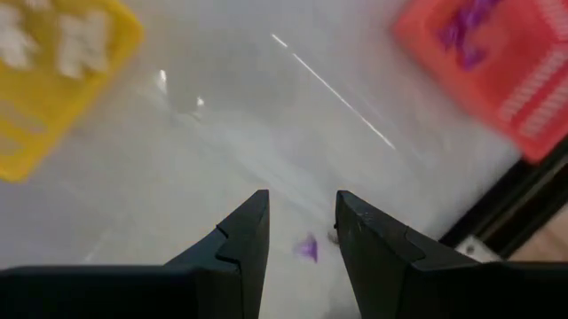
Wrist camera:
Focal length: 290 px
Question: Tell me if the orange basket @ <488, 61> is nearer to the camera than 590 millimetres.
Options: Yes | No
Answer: Yes

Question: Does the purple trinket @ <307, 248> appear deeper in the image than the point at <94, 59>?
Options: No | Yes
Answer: Yes

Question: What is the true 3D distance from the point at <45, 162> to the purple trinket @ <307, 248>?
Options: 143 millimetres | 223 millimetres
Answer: 223 millimetres

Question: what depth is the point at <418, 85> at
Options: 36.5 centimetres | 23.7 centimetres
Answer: 23.7 centimetres

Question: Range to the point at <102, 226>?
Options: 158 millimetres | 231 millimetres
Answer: 231 millimetres

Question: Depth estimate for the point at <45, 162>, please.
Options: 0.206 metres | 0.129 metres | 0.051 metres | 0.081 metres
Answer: 0.206 metres

